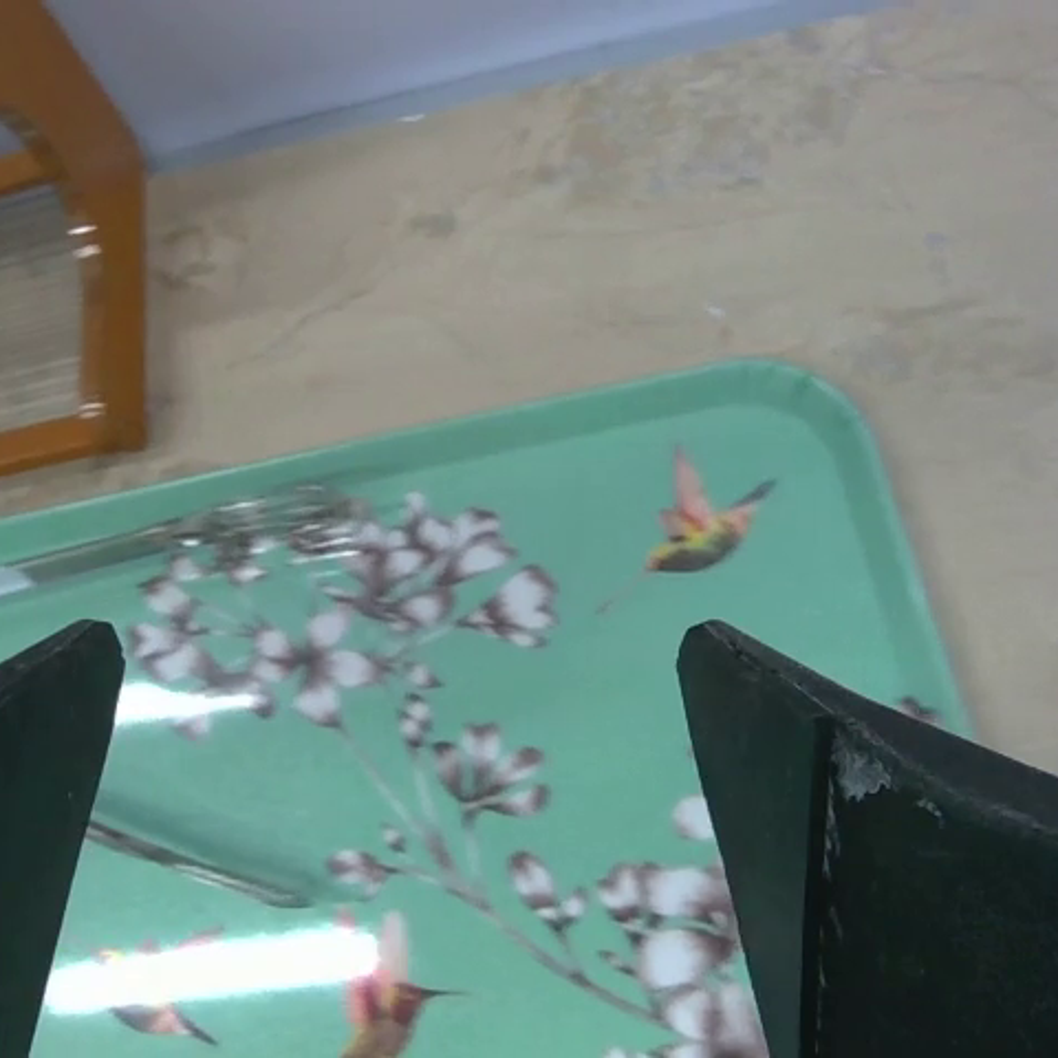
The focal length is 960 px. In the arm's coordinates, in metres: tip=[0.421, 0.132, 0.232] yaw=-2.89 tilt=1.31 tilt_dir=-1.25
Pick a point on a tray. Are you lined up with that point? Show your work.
Tray: at (400, 748)
Spot straight below the gripper: (567, 814)
Gap right in the picture ≈ -0.061 m
Gap up in the picture ≈ 0.027 m
Picture right, in the arm's axes = (cos(yaw), sin(yaw)) = (cos(-2.89), sin(-2.89)) = (-0.969, -0.249)
Picture up, in the arm's axes = (-sin(yaw), cos(yaw)) = (0.249, -0.969)
Move = gap right × picture right + gap up × picture up = -0.061 × (-0.969, -0.249) + 0.027 × (0.249, -0.969) = (0.066, -0.011) m
Goal = tip + move = (0.421, 0.132) + (0.066, -0.011) = (0.487, 0.121) m
Length of the move = √(0.066² + (-0.011)²) = 0.067 m
Lined up (within 0.02 m)? 0.067 ≥ 0.02, so no
